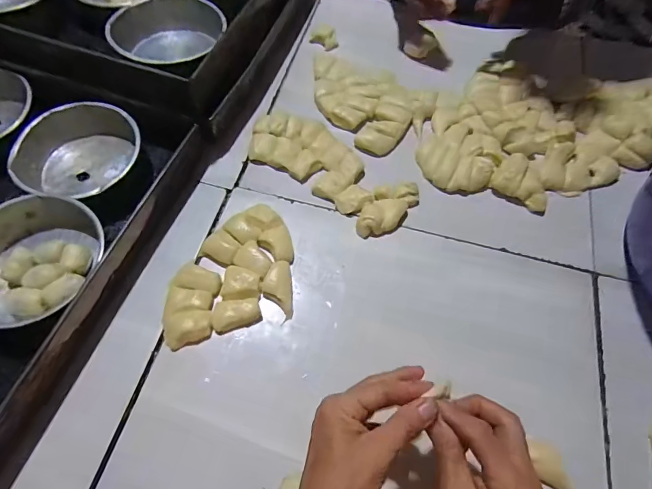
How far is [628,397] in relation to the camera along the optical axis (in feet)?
1.405

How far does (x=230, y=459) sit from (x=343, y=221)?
0.309m

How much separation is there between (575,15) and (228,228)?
239.1 centimetres

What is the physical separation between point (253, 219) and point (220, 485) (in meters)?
0.293

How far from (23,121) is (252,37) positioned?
1.077ft

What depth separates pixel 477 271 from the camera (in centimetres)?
50.9

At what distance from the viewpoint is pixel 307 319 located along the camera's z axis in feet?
1.515

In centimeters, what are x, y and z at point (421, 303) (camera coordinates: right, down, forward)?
(12.1, 7.4, 48.9)

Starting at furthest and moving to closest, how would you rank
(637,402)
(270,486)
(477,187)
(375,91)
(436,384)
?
(375,91) > (477,187) > (637,402) > (270,486) > (436,384)

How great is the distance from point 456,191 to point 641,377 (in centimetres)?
30.4

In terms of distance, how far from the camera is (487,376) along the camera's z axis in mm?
462

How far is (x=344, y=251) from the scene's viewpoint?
1.669 ft

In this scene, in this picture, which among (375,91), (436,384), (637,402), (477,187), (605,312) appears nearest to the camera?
(436,384)

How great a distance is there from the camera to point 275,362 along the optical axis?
43.5cm

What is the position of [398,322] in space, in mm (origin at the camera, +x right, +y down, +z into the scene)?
(89, 96, 477)

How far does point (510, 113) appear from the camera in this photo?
0.619m

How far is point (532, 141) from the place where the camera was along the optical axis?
0.576 meters

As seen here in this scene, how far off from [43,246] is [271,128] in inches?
13.06

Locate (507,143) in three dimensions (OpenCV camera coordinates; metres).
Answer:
(0.271, -0.151, 0.577)

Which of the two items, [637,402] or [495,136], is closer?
[637,402]

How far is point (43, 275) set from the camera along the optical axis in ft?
1.445

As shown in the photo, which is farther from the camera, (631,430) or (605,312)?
(605,312)
